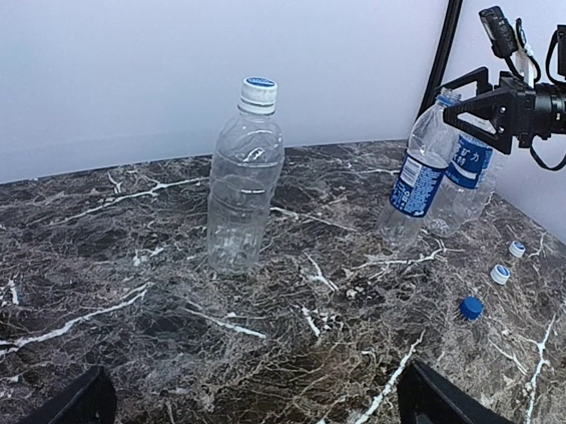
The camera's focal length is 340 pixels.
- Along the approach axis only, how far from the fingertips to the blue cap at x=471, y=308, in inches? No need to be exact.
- The blue cap at x=471, y=308: 8 inches.
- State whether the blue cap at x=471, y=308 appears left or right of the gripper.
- From what I can see, right.
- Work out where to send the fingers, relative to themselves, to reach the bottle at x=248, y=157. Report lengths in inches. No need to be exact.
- 0 inches left, 0 inches up and 9 inches forward to get there.
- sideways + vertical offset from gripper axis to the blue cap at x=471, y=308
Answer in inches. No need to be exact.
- To center the blue cap at x=471, y=308 on the tool axis, the gripper moves 11 inches right and 7 inches down.
